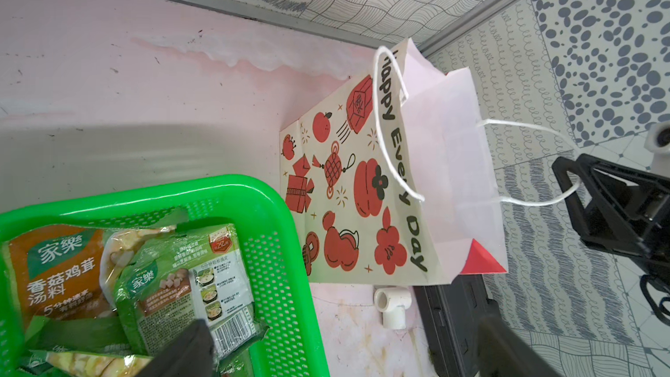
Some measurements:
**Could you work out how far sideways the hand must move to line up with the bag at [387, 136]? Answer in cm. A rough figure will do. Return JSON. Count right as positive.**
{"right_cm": 4}

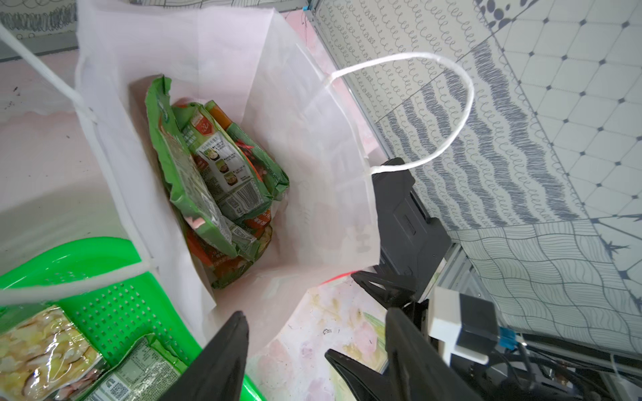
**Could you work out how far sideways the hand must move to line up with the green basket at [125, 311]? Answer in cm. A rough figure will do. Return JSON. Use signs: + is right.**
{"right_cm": -24}

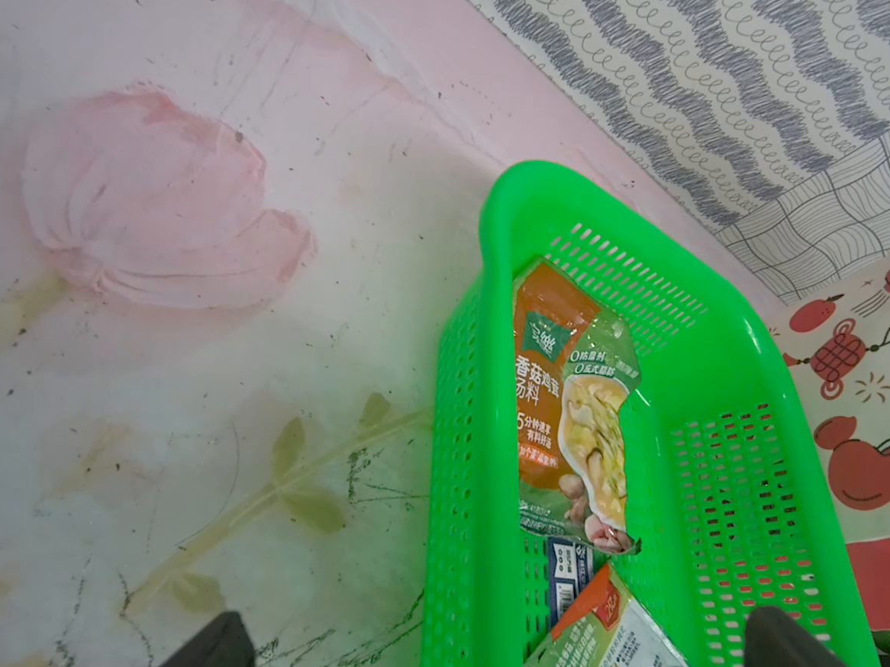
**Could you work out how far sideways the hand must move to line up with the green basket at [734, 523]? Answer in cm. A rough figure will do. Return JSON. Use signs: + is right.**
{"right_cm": 15}

